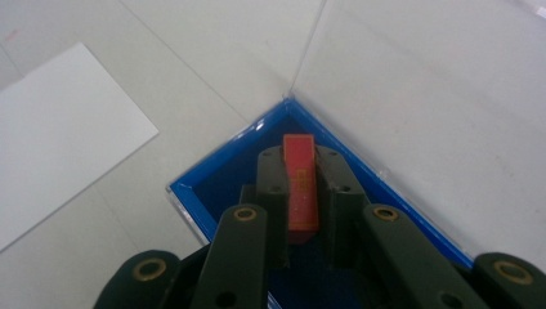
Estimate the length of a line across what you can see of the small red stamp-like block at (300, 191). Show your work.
Physical span ≈ 4.1 cm
Opposite edges: (298, 133), (303, 243)
Span in pixels = √((303 - 298)² + (243 - 133)²) = 110 px
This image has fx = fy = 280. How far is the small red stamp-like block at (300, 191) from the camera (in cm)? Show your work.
Depth = focal length · physical span / span in pixels = 280 · 4.1 / 110 = 10.4 cm
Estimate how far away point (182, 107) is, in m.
0.18
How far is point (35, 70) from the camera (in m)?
0.20
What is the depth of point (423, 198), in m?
0.15
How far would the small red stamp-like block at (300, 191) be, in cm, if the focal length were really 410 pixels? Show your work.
Depth = focal length · physical span / span in pixels = 410 · 4.1 / 110 = 15.3 cm
